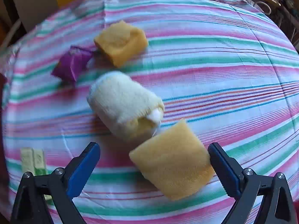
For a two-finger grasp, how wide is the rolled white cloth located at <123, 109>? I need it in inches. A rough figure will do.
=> 2 in
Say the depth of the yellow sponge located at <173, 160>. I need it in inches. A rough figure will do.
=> 4 in
